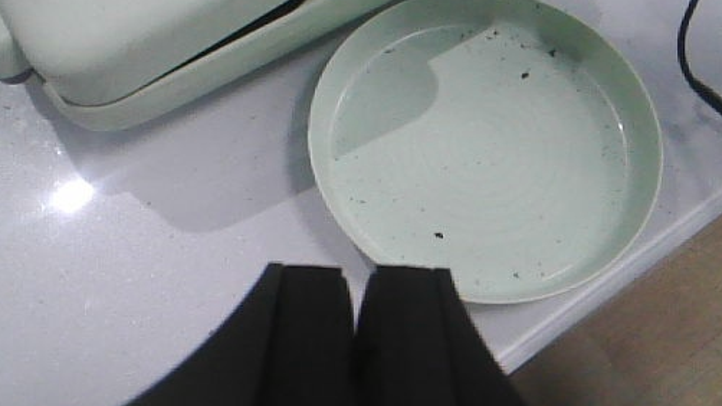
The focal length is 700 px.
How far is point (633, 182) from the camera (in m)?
0.372
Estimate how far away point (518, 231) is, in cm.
36.4
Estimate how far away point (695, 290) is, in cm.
112.1
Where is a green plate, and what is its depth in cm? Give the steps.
Pixel: (488, 137)
Opposite edges: (322, 75), (649, 212)
Size in pixels = sqrt((649 - 322)**2 + (212 - 75)**2) = 355 px
Actual size ~ 18.4 cm
Depth = focal length * actual size / size in pixels = 700 * 18.4 / 355 = 36.3 cm
